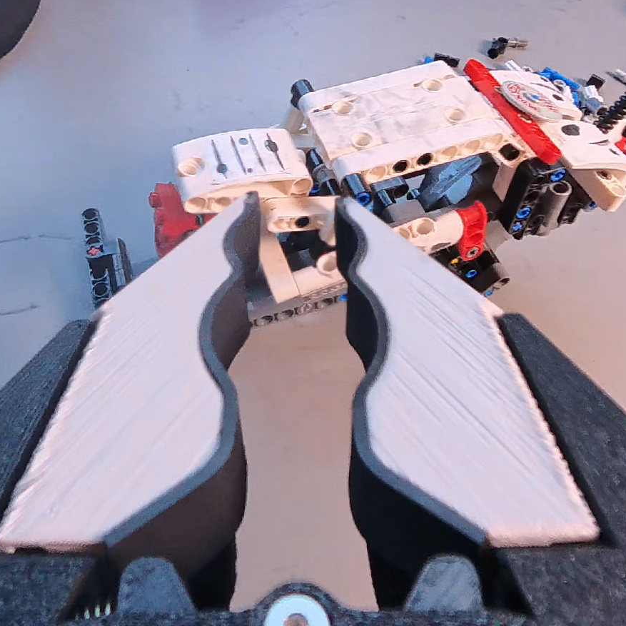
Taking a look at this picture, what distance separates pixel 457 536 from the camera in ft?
0.221

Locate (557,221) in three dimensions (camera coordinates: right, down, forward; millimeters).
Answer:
(92, -36, 215)

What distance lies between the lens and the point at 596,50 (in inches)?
14.83

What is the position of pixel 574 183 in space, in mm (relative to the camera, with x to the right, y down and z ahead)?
(94, -48, 203)

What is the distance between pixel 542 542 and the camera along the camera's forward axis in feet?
0.217

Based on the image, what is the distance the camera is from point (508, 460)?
7.4 centimetres

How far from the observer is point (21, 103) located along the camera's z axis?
11.32 inches

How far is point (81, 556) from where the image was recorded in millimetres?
65

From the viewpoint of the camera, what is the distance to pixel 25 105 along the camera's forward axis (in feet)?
0.942

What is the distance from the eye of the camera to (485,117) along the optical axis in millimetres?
179

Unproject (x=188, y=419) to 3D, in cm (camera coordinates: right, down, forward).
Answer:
(-1.7, 1.4, 7.8)

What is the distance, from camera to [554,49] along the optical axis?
1.225 ft
